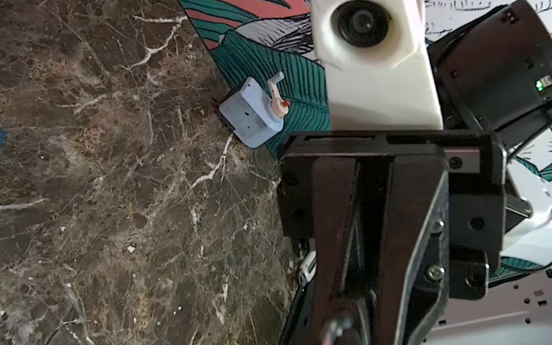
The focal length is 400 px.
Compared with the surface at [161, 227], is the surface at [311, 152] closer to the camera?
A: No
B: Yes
B
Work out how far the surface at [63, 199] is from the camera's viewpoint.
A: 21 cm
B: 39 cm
B
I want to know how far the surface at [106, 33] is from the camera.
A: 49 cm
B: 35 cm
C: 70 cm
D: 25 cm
A
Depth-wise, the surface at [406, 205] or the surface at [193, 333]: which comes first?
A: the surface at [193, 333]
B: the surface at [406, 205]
B
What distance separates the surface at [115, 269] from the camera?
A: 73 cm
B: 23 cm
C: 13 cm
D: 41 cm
D
